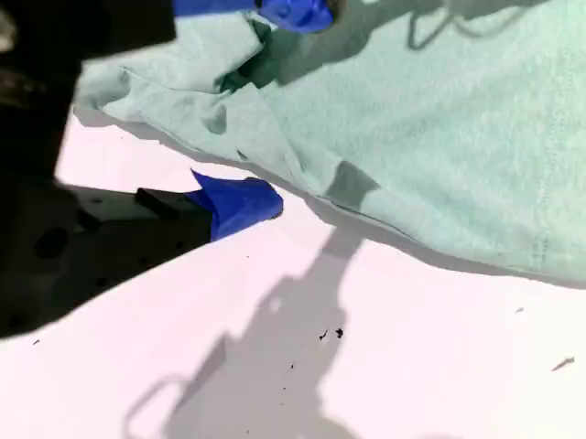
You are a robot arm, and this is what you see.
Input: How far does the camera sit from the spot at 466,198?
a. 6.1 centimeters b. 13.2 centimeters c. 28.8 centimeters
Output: b
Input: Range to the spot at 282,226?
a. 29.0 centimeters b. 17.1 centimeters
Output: b
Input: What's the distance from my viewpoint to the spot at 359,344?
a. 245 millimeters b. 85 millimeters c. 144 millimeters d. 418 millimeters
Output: c
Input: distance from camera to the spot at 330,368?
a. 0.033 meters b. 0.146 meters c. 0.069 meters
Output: b
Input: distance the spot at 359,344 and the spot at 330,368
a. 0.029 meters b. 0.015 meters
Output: b
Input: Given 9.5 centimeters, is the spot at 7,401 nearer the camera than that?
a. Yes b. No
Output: b
